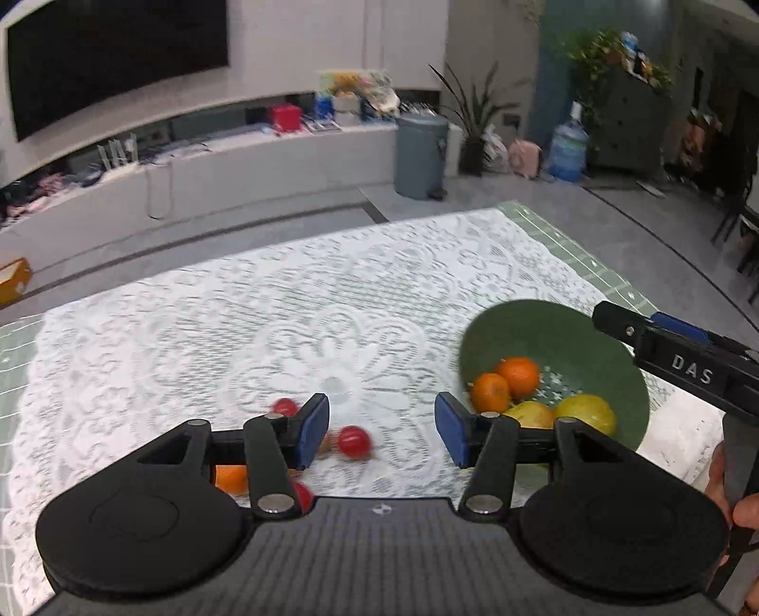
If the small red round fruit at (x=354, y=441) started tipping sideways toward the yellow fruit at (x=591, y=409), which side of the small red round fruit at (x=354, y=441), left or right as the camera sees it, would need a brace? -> right
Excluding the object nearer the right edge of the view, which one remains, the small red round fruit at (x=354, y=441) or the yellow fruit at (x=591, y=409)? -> the small red round fruit
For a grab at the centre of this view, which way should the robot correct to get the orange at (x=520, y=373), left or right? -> right
